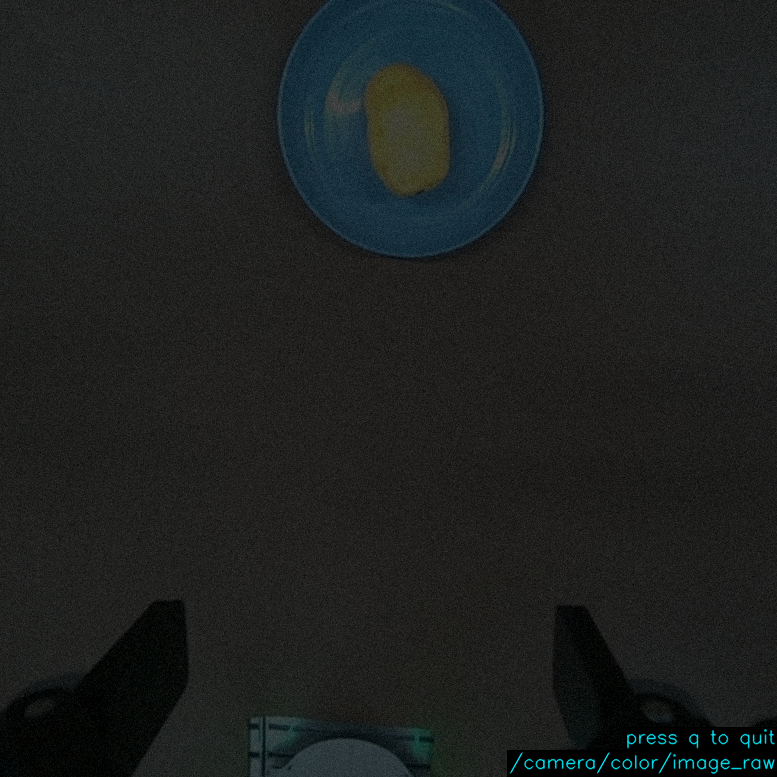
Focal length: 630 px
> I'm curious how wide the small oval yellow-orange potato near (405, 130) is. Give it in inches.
2.3 inches
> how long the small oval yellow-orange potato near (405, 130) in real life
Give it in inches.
3.5 inches
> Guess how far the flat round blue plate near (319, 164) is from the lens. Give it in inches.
19.2 inches
